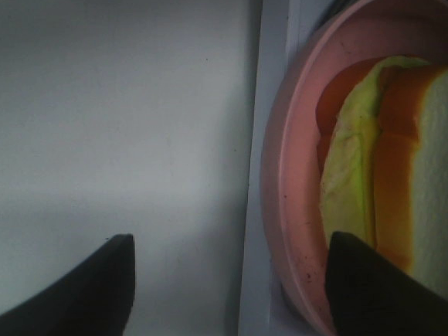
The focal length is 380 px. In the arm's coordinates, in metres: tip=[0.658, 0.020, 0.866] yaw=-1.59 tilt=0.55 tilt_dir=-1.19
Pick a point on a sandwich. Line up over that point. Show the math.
Sandwich: at (385, 161)
Spot straight below the gripper: (123, 184)
Gap right in the picture ~ 0.121 m
Gap up in the picture ~ 0.016 m
Picture right, in the arm's axes = (cos(yaw), sin(yaw)) = (cos(-1.59), sin(-1.59)) = (-0.019, -1.000)
Picture up, in the arm's axes = (-sin(yaw), cos(yaw)) = (1.000, -0.019)
Move = gap right * picture right + gap up * picture up = 0.121 * (-0.019, -1.000) + 0.016 * (1.000, -0.019) = (0.014, -0.121) m
Target = tip + move = (0.658, 0.020) + (0.014, -0.121) = (0.672, -0.101) m
Distance to move = sqrt(0.014**2 + (-0.121)**2) = 0.122 m
Lined up to begin with (within 0.02 m)? 0.122 >= 0.02, so no
